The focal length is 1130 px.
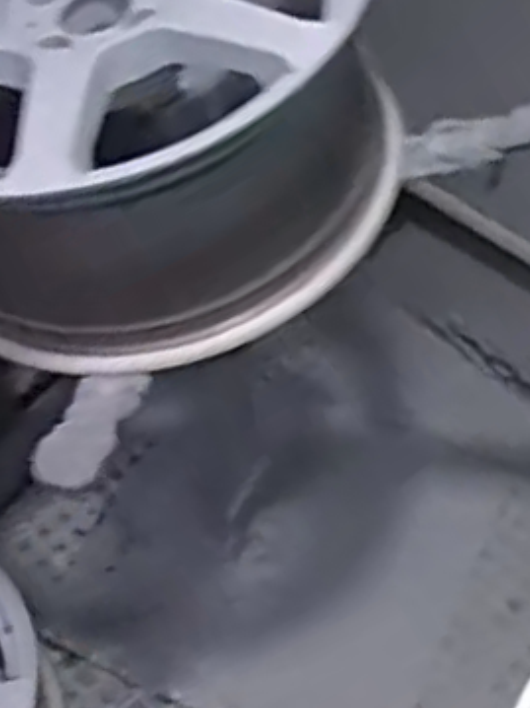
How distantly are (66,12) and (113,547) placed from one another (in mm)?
951

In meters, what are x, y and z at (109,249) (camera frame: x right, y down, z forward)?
(-0.117, -0.078, 0.850)

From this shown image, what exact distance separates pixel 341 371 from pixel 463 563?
0.370 metres

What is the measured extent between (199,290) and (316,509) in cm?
89.2

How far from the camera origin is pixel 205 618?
1.616m

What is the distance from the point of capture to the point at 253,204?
87.7 cm

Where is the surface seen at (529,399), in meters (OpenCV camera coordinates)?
(0.408, 0.071, 1.747)

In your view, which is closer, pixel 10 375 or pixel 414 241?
pixel 10 375

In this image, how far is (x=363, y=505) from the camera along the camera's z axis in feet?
5.716

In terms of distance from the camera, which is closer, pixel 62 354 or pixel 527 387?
pixel 62 354

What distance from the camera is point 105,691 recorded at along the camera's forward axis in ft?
5.064

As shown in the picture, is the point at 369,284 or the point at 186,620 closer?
the point at 186,620

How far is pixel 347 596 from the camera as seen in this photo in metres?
1.645

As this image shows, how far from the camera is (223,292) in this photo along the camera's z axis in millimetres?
877

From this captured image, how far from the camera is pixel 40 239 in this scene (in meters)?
0.842

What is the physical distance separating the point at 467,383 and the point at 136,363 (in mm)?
978

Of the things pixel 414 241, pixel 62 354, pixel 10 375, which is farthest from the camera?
pixel 414 241

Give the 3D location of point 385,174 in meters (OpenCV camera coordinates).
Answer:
(0.098, -0.145, 0.920)

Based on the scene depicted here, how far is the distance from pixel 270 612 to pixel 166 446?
0.322 meters

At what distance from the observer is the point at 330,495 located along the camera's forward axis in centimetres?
174.4

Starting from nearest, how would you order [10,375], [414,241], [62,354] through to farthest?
[62,354] → [10,375] → [414,241]

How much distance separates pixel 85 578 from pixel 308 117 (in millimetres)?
966

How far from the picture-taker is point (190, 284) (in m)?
0.902
